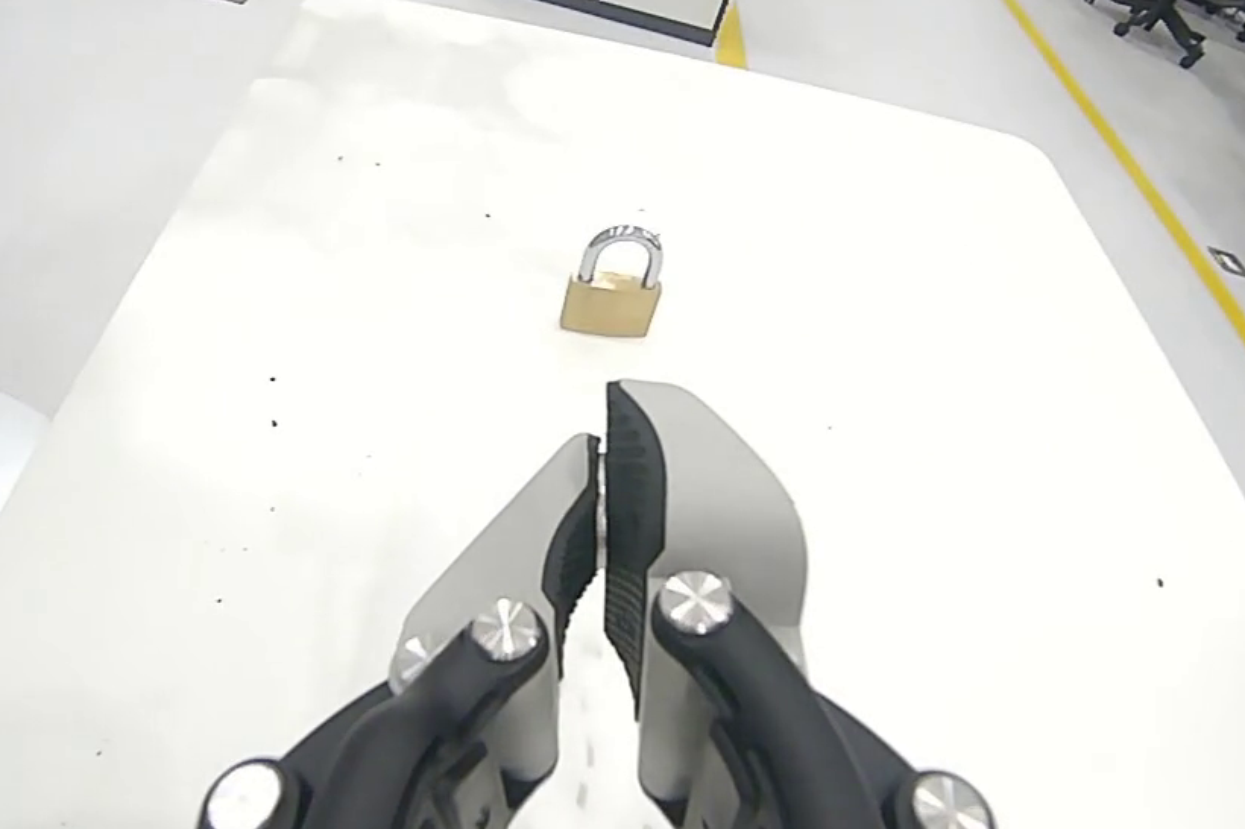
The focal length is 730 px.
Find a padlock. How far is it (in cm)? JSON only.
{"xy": [600, 302], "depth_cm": 35.5}
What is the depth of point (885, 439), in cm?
36.5
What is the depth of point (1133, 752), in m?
0.289
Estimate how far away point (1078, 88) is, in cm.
284.4
